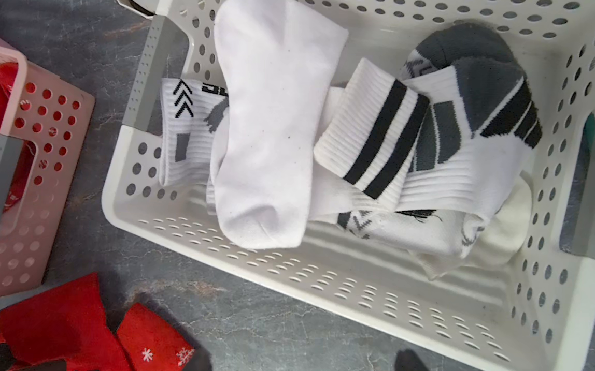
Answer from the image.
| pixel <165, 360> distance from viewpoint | 30.0cm. |
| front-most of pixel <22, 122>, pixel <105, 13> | Pixel <22, 122>. |
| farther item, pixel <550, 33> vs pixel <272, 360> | Pixel <272, 360>. |
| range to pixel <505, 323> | 22.8cm. |
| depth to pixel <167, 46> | 25.6cm. |
